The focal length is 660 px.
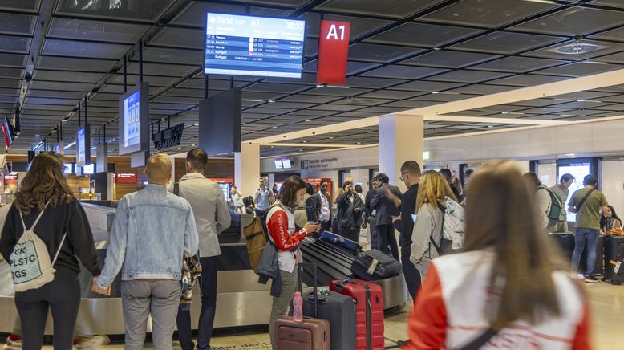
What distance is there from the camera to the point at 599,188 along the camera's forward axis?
1644cm

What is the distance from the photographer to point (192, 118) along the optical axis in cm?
1745

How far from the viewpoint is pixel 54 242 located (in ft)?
12.9

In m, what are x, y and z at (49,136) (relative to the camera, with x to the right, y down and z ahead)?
(-8.97, -1.33, 22.39)

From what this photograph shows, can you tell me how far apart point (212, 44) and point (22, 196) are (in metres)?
2.81

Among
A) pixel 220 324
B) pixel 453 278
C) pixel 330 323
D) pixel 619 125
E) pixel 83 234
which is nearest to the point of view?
pixel 453 278

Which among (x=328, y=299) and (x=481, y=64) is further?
(x=481, y=64)

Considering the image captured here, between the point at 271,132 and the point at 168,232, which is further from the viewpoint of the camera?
the point at 271,132

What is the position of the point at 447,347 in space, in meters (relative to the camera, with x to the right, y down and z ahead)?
(0.33, 0.42, 1.59)

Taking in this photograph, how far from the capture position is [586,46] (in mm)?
8531

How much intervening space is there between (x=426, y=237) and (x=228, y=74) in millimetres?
2497

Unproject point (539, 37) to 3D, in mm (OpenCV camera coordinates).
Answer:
(2749, -1663, 7930)

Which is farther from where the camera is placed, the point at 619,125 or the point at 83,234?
the point at 619,125

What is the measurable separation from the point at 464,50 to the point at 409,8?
2281mm

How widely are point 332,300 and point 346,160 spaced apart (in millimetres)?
22966

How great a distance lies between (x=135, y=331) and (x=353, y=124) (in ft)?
51.4

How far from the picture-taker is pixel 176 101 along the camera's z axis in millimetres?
14109

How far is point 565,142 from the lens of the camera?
1722 centimetres

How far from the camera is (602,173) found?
16469mm

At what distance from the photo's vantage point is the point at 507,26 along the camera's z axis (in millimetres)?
7422

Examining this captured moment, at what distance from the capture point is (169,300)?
429 centimetres

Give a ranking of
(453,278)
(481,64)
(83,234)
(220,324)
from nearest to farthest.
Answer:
(453,278), (83,234), (220,324), (481,64)

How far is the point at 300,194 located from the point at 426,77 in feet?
20.1
